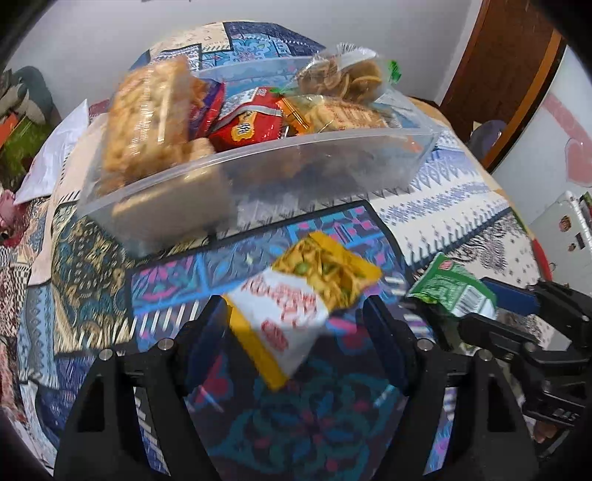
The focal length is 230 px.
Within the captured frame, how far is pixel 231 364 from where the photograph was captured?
0.118 metres

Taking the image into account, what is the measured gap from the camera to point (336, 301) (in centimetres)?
11.1

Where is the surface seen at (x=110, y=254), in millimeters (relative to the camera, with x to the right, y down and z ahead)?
(-161, 13, 148)

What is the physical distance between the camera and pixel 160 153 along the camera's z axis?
0.307 ft

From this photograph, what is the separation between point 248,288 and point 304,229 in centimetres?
6.2

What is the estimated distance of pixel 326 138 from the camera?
0.388 feet

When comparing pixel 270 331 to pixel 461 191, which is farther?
pixel 461 191

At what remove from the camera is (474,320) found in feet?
0.298

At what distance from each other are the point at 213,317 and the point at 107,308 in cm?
11.8

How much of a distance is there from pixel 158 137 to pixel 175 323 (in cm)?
11.3

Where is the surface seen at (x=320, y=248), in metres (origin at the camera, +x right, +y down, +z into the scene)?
(0.014, 0.006, 0.136)

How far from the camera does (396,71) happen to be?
0.404 ft

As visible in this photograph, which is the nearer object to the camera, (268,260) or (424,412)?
(424,412)

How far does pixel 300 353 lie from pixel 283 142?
0.350 feet

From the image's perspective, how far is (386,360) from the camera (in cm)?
7.9

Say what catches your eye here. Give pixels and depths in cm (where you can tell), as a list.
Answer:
- yellow-and-white packet (303, 307): 11.4 cm
- clear plastic container (259, 167)
- red packet (248, 128): 13.2 cm

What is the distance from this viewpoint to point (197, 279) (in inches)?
5.69

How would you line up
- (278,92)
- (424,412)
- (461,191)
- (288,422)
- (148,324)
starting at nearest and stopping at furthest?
(424,412)
(288,422)
(148,324)
(278,92)
(461,191)
